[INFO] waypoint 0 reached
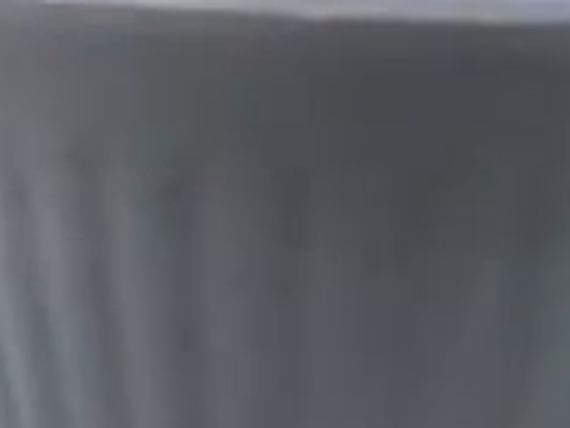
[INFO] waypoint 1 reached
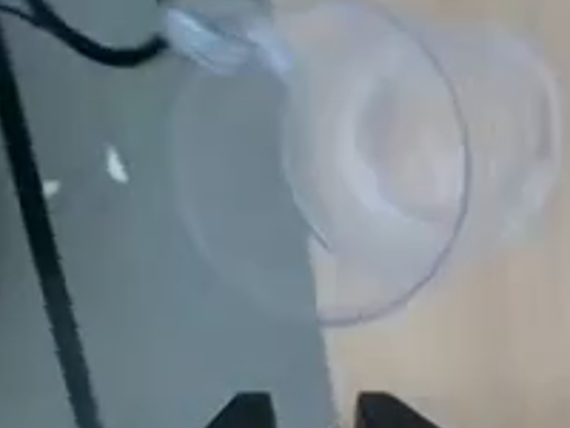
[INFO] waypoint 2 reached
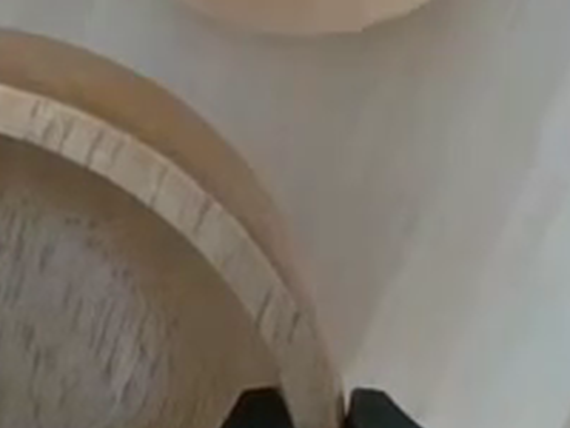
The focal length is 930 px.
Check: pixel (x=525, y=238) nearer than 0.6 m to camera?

Yep.

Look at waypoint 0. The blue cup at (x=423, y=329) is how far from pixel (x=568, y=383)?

The distance separating pixel (x=568, y=383) and the blue cup at (x=423, y=329) is roughly 0.009 m.

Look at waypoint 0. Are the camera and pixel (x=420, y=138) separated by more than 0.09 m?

Nope.

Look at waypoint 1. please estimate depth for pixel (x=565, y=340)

Pixel (x=565, y=340) has a depth from the camera of 0.260 m.

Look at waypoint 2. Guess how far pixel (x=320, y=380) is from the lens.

By my estimate, pixel (x=320, y=380) is 0.094 m from the camera.

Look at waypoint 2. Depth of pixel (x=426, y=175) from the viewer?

From the lens, pixel (x=426, y=175) is about 0.323 m away.

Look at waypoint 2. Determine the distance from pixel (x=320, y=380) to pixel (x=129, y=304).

Pixel (x=320, y=380) and pixel (x=129, y=304) sit about 0.041 m from each other.

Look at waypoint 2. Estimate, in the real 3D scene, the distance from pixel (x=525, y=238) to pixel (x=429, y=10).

Taking depth into account, pixel (x=525, y=238) and pixel (x=429, y=10) are 0.085 m apart.

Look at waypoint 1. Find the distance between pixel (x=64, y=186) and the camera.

Looking through the camera, pixel (x=64, y=186) is about 1.590 m away.

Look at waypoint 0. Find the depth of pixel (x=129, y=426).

Relative to the camera, pixel (x=129, y=426) sits at a depth of 0.054 m.

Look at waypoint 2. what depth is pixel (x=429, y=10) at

The image puts pixel (x=429, y=10) at a depth of 0.323 m.

